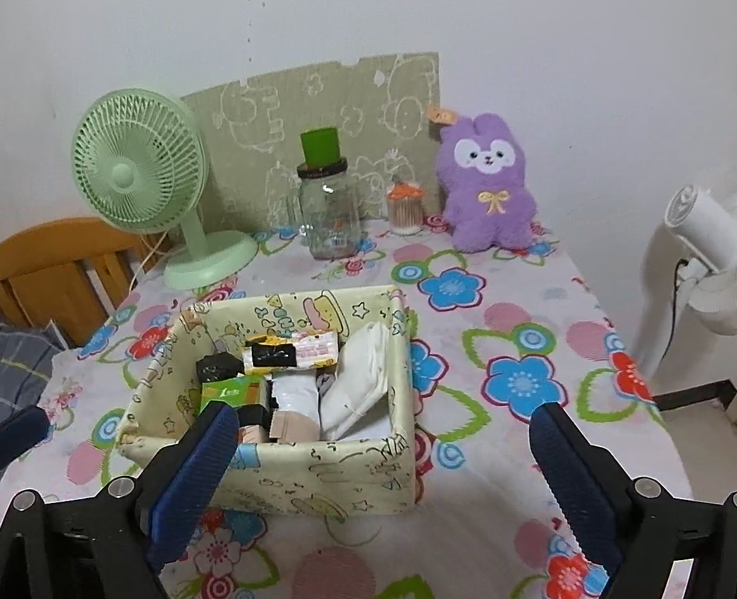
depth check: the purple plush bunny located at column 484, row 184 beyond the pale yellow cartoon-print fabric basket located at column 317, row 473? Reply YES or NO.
YES
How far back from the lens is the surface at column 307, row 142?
Close to 0.487m.
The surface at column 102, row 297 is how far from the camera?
The camera is 0.823m from the surface at column 102, row 297.
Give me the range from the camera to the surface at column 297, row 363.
Roughly 0.278m.
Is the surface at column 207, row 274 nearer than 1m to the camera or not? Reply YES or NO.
YES
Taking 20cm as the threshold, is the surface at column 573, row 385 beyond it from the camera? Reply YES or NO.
YES
